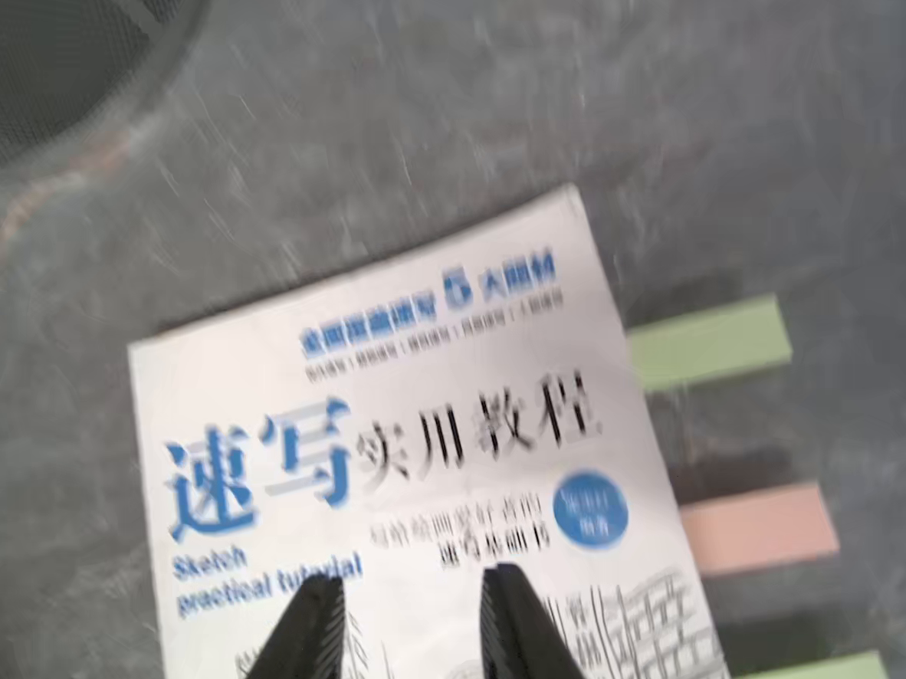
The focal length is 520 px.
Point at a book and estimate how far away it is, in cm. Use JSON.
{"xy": [395, 431], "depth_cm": 19.3}
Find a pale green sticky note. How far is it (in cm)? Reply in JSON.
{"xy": [723, 341], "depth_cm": 17.4}
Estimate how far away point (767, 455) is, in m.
0.182
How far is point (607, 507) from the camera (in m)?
0.171
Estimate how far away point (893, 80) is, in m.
0.194
